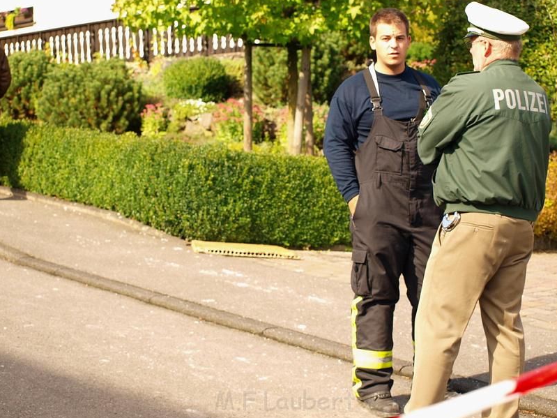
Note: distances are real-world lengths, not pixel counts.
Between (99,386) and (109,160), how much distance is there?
5733mm

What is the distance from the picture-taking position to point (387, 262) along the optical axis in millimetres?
4962

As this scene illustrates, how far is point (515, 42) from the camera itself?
4130 mm

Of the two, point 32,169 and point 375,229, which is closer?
point 375,229

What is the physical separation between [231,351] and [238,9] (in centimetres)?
611

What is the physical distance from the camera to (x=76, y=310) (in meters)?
6.88

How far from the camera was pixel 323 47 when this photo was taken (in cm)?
1606

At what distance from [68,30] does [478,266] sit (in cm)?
2023

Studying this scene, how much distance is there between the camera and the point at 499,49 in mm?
4111

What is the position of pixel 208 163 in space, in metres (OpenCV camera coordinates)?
(-0.74, -0.48, 9.50)

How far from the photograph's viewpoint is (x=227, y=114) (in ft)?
48.1

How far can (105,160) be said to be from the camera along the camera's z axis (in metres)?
10.6

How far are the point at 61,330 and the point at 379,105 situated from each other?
283 centimetres

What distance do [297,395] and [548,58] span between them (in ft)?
29.1

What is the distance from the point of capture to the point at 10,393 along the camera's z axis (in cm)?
494

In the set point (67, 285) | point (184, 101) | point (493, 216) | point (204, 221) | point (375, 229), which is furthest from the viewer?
point (184, 101)

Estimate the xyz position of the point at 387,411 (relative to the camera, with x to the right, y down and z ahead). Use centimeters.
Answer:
(59, 109, 486)

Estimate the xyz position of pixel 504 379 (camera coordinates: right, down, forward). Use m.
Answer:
(1.06, 0.80, 4.22)

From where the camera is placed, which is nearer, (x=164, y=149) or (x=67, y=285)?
(x=67, y=285)

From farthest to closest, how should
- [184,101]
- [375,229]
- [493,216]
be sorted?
1. [184,101]
2. [375,229]
3. [493,216]

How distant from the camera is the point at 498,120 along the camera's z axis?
158 inches

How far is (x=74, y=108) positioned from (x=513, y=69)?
1010 centimetres

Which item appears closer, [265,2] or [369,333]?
[369,333]
